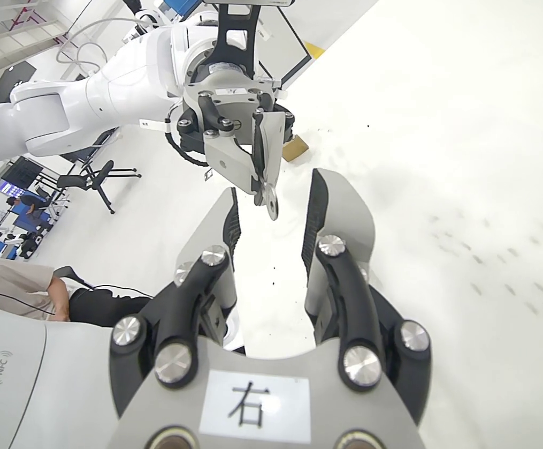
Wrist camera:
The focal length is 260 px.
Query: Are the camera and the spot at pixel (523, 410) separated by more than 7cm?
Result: yes
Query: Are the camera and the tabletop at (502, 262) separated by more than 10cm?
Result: yes
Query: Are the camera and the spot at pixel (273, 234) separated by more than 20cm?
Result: yes
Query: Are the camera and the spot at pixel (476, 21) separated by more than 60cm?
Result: no
